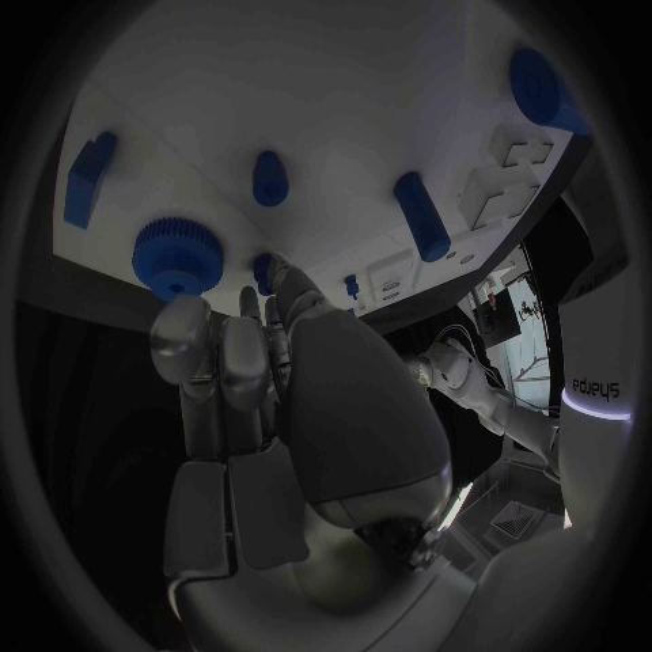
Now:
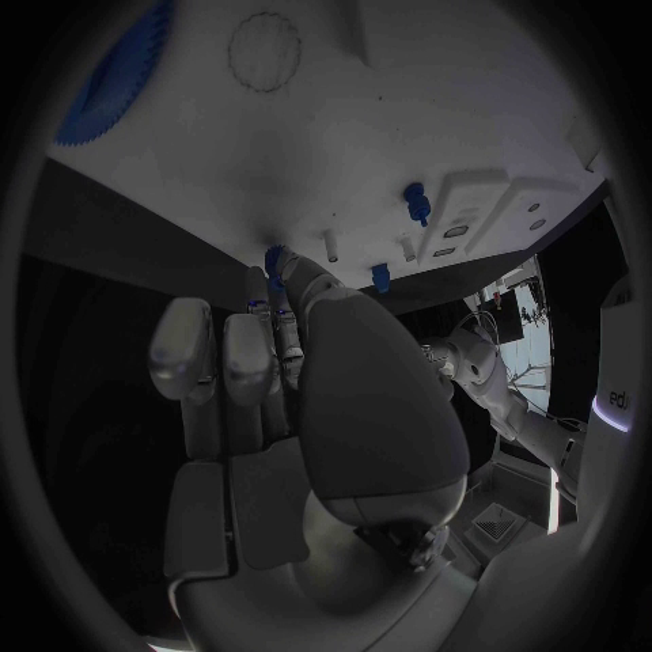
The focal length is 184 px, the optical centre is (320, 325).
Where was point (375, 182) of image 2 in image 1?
[322, 284]
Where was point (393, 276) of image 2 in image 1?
[362, 314]
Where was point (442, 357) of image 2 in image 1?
[415, 370]
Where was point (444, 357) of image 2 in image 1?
[418, 370]
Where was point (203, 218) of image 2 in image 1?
[235, 312]
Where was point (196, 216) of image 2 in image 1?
[232, 312]
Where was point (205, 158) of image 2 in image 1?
[238, 295]
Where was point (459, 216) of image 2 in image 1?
[388, 279]
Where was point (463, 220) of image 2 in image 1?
[393, 279]
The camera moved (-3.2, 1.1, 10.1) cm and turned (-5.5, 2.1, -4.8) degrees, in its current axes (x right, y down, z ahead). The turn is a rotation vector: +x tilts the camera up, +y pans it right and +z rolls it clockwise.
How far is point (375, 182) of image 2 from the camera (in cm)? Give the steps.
Match in image 1: (322, 284)
Lens distortion: too large to triangulate
Depth ≈ 8.9 cm
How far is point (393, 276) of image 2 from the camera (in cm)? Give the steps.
Match in image 1: (362, 314)
Lens distortion: too large to triangulate
Depth ≈ 24.0 cm
